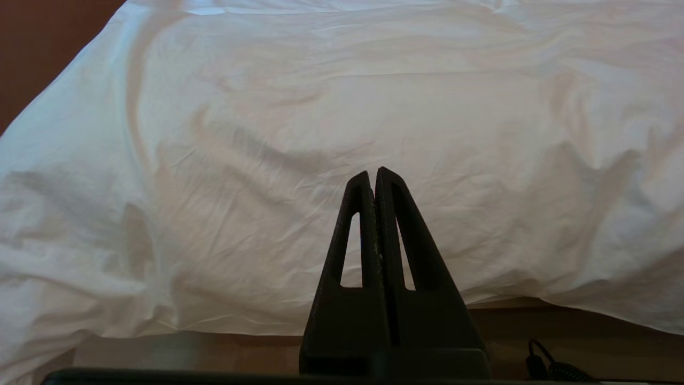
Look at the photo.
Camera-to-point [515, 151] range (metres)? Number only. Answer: 0.337
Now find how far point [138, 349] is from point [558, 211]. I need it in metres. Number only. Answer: 0.893
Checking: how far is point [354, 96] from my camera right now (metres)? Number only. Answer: 0.384
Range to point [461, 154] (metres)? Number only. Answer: 0.340
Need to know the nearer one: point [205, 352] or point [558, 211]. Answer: point [558, 211]
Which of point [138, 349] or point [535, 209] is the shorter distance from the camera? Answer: point [535, 209]
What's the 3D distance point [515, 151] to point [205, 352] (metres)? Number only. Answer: 0.771
